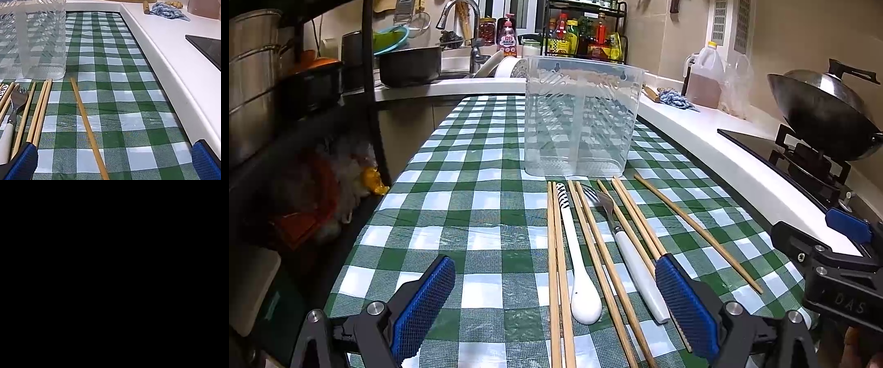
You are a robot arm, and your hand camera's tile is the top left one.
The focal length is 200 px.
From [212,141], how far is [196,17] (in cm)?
63.5

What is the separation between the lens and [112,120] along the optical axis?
0.26 m

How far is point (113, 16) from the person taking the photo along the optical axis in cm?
74.4

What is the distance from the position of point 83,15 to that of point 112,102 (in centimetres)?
55.0

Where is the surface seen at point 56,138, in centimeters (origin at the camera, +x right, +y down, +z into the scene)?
(-6.6, 5.9, 23.1)

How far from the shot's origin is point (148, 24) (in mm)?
485

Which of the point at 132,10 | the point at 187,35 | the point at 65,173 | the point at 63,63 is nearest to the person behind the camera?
the point at 65,173

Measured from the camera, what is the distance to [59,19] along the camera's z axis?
0.938ft

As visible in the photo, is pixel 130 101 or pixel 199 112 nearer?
pixel 199 112

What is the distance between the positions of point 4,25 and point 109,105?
21.3 cm

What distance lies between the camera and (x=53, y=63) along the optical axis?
12.91 inches

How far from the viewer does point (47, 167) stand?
196 mm

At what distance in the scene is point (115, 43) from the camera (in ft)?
1.64

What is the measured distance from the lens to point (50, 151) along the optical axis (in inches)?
8.40

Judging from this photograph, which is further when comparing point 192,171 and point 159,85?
point 159,85

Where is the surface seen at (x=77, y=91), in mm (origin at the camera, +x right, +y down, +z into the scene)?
(-52, 3, 309)

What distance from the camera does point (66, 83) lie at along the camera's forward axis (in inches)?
13.09

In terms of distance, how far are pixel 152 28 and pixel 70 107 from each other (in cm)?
30.1

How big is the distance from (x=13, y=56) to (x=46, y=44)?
0.211 feet

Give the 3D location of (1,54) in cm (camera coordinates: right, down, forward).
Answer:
(-19.1, -6.1, 30.8)

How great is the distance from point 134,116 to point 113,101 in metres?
0.04

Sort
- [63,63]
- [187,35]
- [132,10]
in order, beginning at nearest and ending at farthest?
1. [63,63]
2. [187,35]
3. [132,10]

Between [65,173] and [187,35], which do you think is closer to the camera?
[65,173]
